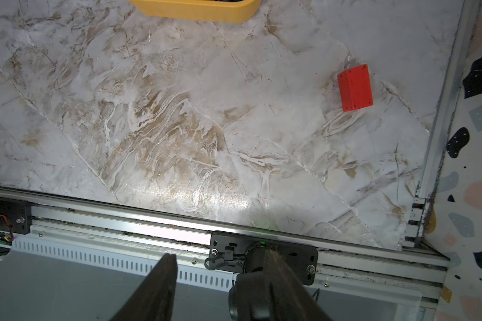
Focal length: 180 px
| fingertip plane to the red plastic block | 23.0 cm |
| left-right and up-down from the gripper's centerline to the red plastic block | 19.6 cm to the right and 6.9 cm up |
